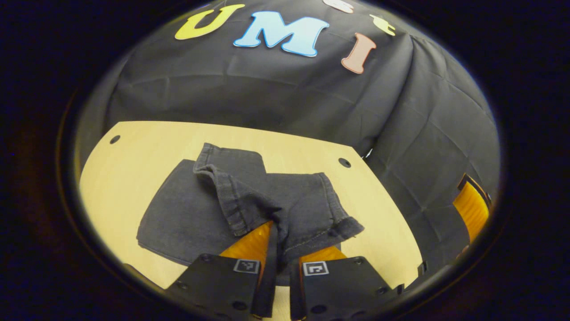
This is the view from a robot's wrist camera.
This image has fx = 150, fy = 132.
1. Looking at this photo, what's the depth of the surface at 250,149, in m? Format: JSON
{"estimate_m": 0.386}
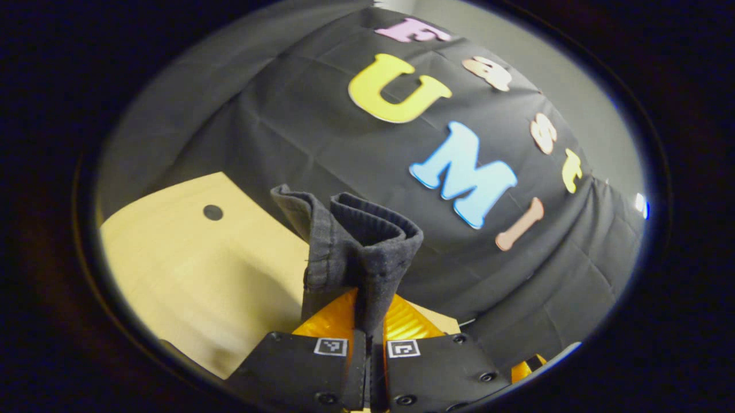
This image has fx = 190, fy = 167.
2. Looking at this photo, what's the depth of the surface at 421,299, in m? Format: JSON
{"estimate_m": 0.739}
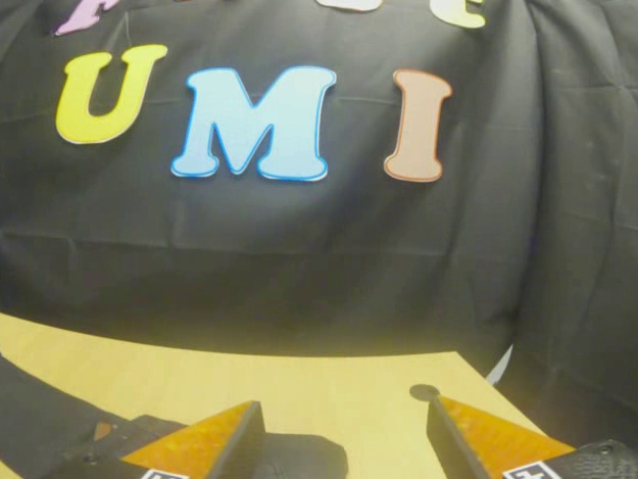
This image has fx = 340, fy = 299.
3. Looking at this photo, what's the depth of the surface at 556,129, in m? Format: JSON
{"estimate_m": 0.722}
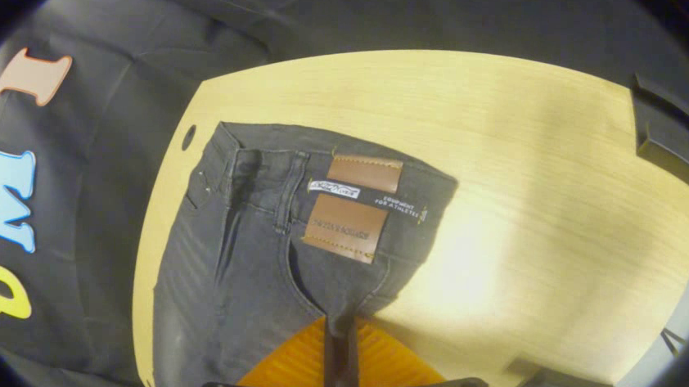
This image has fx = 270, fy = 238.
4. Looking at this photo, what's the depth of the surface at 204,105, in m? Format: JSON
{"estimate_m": 0.456}
